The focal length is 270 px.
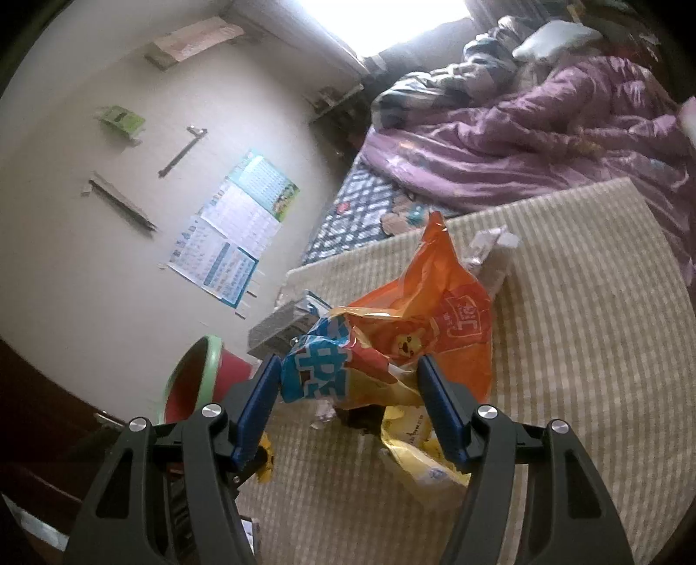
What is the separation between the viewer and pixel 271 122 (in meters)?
1.897

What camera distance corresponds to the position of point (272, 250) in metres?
1.865

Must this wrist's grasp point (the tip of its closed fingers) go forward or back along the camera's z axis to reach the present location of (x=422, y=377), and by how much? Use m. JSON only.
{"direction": "back", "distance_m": 0.026}

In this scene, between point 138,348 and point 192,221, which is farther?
point 192,221

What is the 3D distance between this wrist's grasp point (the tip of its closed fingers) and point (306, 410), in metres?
0.170

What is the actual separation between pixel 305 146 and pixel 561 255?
2462 millimetres

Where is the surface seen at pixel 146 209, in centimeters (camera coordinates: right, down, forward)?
(-119.1, -49.3, 118.3)

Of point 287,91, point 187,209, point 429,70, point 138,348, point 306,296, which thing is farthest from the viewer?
point 287,91

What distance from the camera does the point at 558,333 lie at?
151 millimetres

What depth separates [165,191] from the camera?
4.164 ft

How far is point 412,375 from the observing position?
11.1cm

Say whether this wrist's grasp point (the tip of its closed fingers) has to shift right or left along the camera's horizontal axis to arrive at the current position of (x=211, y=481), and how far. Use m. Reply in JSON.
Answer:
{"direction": "left", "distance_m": 0.034}

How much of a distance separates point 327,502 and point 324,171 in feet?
8.310

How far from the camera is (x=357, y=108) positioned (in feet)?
7.110

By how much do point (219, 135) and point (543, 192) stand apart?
1.989 meters

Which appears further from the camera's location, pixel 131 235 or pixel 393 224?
pixel 131 235

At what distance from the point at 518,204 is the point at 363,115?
8.481 ft

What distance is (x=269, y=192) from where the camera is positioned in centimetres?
186.8

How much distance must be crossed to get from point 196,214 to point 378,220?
1.193 m

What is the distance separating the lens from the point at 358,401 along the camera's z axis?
10.7 centimetres

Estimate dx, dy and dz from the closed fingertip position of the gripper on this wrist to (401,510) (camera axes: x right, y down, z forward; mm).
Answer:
(38, 129, 22)

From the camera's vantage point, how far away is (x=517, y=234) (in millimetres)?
213

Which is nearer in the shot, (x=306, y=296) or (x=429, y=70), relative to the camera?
(x=306, y=296)

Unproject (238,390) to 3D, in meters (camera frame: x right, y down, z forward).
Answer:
(-0.040, 0.036, 0.087)

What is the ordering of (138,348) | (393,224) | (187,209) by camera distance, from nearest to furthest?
(393,224) < (138,348) < (187,209)

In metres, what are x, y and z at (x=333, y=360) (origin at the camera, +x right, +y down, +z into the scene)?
(-0.007, 0.028, 0.107)

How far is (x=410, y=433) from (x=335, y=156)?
8.988 feet
